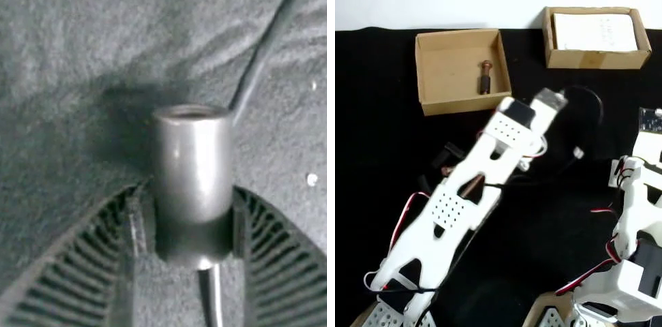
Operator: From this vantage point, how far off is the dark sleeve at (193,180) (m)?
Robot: 0.115 m
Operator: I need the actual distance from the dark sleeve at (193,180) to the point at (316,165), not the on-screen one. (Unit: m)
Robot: 0.059 m
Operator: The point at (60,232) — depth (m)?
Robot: 0.155 m
